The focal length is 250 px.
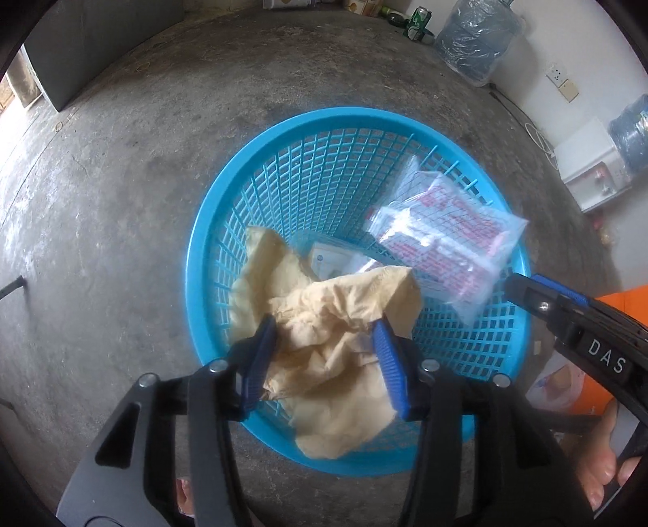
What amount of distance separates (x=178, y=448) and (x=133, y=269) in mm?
274

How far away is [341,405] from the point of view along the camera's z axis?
101 mm

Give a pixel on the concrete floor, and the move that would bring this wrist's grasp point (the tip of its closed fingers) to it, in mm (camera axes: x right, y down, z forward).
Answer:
[122,203], offset (-334, -126, 169)

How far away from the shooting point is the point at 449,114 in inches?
20.64

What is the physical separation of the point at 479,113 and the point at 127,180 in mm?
927

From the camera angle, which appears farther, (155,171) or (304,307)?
(155,171)

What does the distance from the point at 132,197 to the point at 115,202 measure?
0.038 metres

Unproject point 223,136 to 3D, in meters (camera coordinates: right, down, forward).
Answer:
(-0.176, -0.211, 0.365)

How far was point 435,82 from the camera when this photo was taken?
567mm

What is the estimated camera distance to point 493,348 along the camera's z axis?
16.6cm

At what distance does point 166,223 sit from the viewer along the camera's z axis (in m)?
0.311

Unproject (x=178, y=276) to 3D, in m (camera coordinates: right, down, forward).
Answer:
(-0.201, 0.024, 0.298)

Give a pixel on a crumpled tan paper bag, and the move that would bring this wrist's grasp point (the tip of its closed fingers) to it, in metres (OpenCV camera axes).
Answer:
(336,345), offset (0.005, 0.002, -0.029)

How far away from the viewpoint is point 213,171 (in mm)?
346

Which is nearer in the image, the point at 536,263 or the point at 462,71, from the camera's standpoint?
the point at 536,263

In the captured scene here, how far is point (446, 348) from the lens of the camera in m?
0.215

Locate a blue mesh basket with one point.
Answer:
(324, 122)

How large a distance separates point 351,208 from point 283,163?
0.363ft

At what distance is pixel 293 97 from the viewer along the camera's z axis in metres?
0.418

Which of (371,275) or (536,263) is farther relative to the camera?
(536,263)
